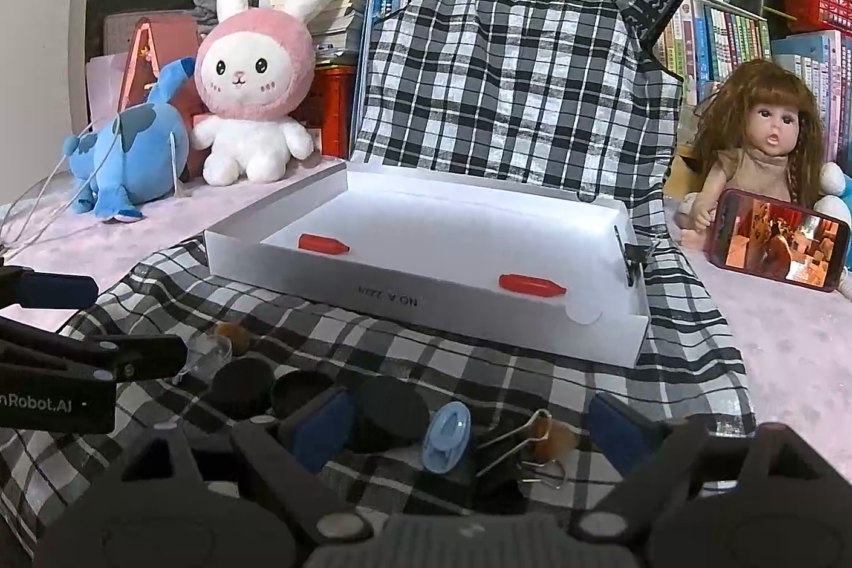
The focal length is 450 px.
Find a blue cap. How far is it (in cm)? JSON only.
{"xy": [447, 438], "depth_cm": 18.3}
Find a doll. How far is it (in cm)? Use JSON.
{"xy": [759, 129], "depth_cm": 39.8}
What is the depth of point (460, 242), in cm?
37.7
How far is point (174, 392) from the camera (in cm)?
19.1
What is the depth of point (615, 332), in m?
0.239
